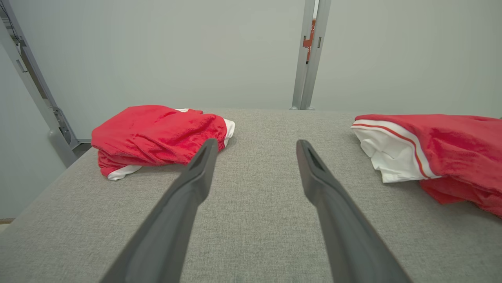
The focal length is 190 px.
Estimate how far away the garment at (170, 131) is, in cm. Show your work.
Actual size ≈ 17.7 cm
Endpoints: (98, 149), (226, 119)
Size in pixels = √((226 - 98)² + (149 - 119)²) = 131 px
Depth = focal length × actual size / size in pixels = 190 × 17.7 / 131 = 25.7 cm
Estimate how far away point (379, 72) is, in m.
0.707
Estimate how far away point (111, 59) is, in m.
0.667
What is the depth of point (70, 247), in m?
0.183
